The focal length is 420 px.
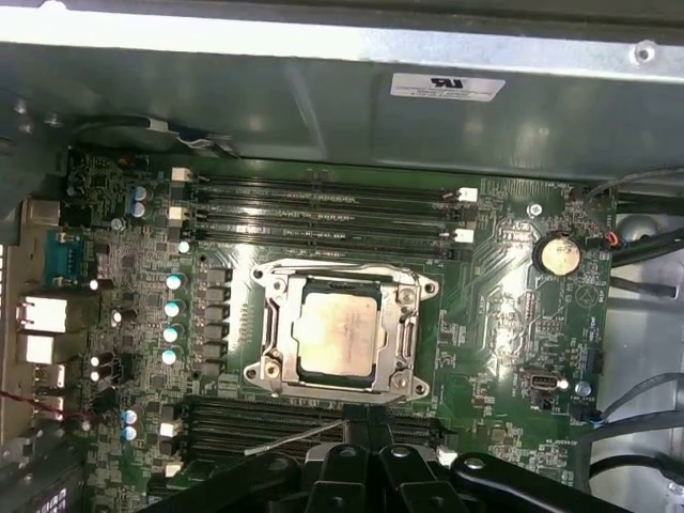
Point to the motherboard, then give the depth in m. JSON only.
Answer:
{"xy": [503, 310], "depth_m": 0.232}

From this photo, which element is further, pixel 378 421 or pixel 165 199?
pixel 165 199

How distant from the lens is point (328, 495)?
87 millimetres

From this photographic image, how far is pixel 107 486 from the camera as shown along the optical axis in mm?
246

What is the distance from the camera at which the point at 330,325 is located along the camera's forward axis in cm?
22.8

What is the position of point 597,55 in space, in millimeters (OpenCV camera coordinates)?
(50, -40, 81)

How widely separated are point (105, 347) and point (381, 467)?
7.84 inches

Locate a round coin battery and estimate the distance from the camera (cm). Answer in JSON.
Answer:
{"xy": [556, 254], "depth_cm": 22.4}

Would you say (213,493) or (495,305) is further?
(495,305)

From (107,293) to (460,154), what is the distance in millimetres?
207

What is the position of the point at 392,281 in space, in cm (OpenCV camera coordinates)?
(2.8, 1.1, 23.1)

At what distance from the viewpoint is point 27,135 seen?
178 mm

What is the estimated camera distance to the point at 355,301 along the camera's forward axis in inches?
8.94

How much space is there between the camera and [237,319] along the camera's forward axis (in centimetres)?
23.9

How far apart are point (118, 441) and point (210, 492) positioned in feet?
0.62

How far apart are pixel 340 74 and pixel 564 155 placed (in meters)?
0.12

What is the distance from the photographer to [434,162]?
220 millimetres

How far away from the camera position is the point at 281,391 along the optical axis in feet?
0.78

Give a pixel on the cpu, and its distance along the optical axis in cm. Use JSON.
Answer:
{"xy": [337, 337], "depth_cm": 22.8}
